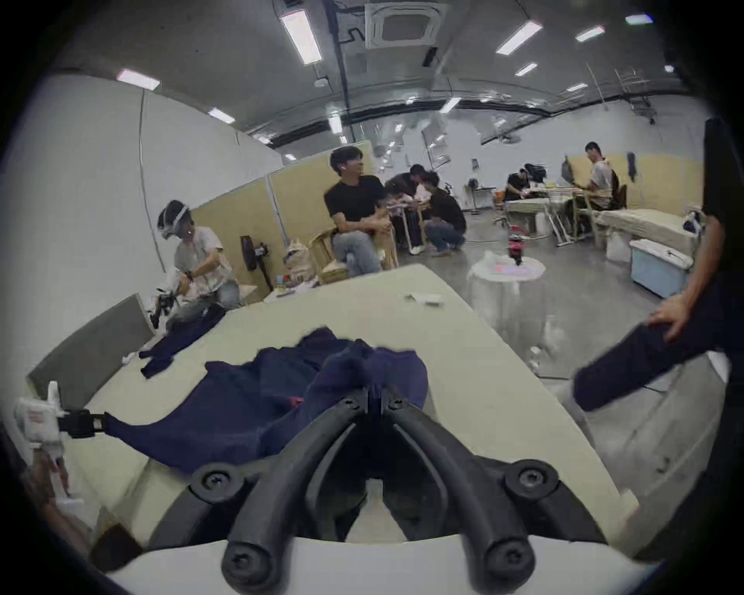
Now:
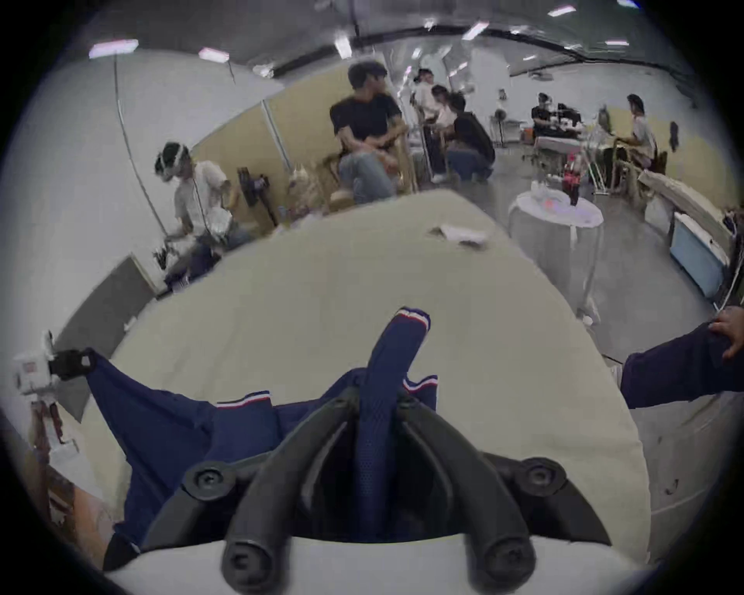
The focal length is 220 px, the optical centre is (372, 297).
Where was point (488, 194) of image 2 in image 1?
[461, 261]
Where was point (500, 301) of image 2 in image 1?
[449, 337]
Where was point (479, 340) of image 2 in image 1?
[434, 359]
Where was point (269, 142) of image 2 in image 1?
[270, 213]
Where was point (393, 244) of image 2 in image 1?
[379, 308]
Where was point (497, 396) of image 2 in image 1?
[446, 384]
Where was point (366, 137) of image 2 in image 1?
[356, 219]
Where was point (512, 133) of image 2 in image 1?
[484, 200]
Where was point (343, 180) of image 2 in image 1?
[336, 255]
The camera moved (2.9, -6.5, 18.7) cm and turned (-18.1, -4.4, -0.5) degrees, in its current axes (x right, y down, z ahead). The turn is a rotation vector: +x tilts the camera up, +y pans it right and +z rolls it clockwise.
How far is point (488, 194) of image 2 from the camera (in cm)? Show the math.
In image 1: (461, 261)
Lens distortion: too large to triangulate
Depth by eye ≈ 192.2 cm
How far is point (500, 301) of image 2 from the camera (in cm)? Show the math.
In image 1: (449, 337)
Lens distortion: too large to triangulate
Depth by eye ≈ 28.7 cm
